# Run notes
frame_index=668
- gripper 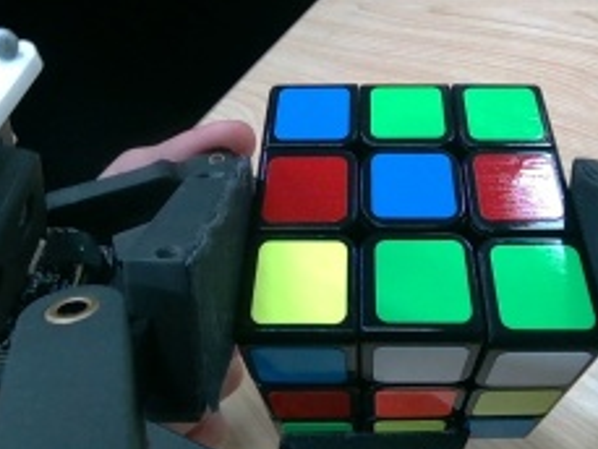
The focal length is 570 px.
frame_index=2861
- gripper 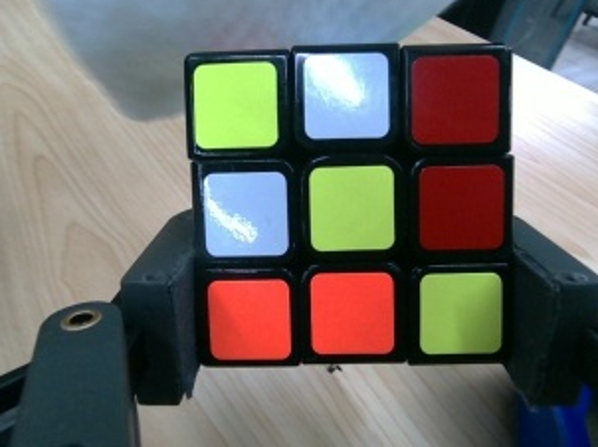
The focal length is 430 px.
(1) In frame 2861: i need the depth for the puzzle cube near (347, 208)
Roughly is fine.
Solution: 8 cm
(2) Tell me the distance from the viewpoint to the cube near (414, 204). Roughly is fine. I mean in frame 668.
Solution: 10 cm
